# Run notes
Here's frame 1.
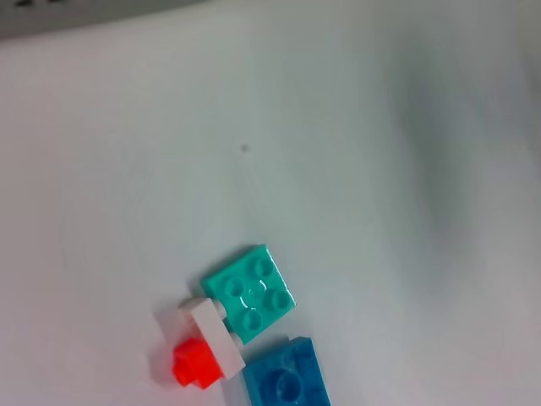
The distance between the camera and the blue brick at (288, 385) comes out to twenty-two centimetres.
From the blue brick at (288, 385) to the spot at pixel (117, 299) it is eight centimetres.
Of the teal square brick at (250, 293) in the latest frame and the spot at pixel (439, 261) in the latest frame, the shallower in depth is the teal square brick at (250, 293) in the latest frame.
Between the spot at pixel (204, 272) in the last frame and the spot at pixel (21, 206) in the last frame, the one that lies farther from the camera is the spot at pixel (204, 272) in the last frame.
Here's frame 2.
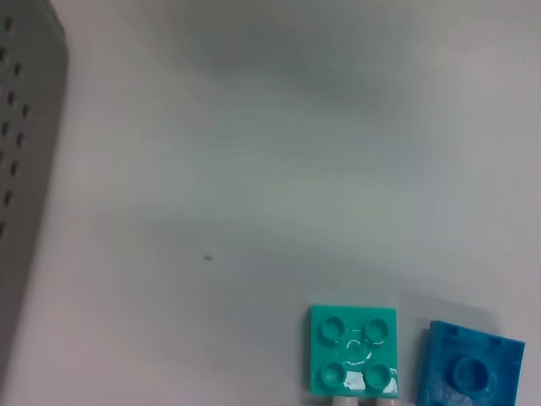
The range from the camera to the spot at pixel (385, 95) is twenty-two centimetres.
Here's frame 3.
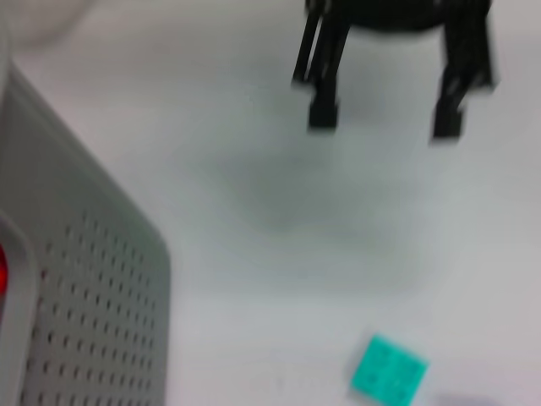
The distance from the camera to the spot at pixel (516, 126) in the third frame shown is thirty-two centimetres.
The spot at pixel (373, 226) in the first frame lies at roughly twenty-six centimetres from the camera.
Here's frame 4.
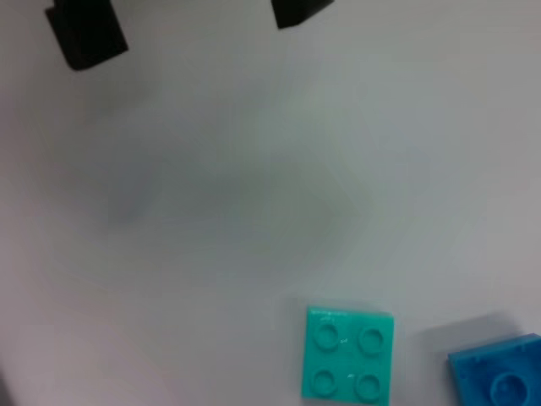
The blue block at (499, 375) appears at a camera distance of eighteen centimetres.
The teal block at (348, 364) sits eighteen centimetres from the camera.
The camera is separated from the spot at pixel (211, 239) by twenty centimetres.
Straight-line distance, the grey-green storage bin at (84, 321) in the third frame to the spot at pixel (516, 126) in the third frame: twenty-seven centimetres.
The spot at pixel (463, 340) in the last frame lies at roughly nineteen centimetres from the camera.
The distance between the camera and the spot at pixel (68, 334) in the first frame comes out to nineteen centimetres.
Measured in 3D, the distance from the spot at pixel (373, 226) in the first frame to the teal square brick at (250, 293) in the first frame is eight centimetres.
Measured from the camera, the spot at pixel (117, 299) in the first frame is twenty centimetres away.
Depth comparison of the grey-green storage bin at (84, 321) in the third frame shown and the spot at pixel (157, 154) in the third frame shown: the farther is the spot at pixel (157, 154) in the third frame shown.
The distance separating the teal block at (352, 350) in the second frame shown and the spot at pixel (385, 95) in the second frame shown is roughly eleven centimetres.
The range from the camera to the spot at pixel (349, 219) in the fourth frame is nineteen centimetres.
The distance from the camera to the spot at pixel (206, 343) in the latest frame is twenty centimetres.
